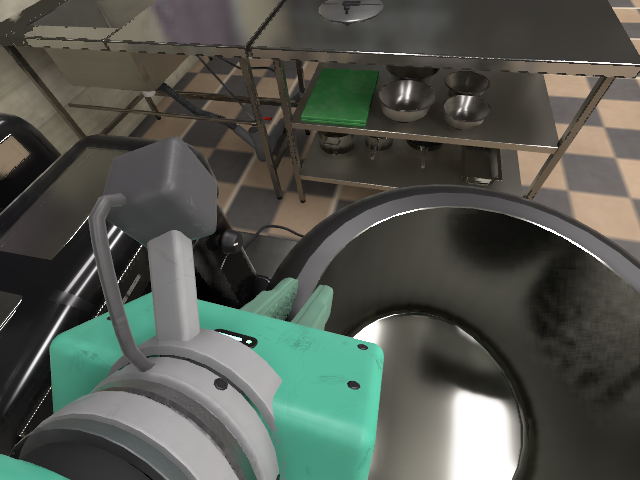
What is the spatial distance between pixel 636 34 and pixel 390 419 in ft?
12.559

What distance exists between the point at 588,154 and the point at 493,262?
7.113 feet

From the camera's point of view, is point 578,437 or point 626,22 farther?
point 626,22

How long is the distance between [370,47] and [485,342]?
1007 millimetres

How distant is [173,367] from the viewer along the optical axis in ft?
0.290

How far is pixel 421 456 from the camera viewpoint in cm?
34.2

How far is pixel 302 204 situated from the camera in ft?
5.970

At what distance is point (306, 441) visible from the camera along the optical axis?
0.088m

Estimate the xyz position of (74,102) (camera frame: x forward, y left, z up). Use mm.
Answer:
(1919, 1468, 822)

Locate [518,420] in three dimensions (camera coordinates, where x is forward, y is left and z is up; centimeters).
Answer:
(35.4, -21.9, -19.9)

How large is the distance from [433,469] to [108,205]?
39.5 centimetres

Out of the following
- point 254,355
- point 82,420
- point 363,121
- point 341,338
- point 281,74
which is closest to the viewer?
point 82,420

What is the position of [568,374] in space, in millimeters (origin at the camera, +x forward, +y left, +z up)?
(284, -220, -119)

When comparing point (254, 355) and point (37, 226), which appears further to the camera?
point (37, 226)

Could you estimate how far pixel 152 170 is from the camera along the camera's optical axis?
0.289 feet

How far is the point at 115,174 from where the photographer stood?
0.092 m

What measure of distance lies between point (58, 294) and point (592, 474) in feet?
1.286

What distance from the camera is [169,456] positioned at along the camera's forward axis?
0.221ft

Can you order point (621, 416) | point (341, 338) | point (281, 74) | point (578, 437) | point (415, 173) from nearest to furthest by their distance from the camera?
point (341, 338)
point (621, 416)
point (578, 437)
point (281, 74)
point (415, 173)

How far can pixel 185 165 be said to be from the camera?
0.093 m

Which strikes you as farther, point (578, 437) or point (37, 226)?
point (578, 437)

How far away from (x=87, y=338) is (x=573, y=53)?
1.306 meters

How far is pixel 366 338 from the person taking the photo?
1.376 feet
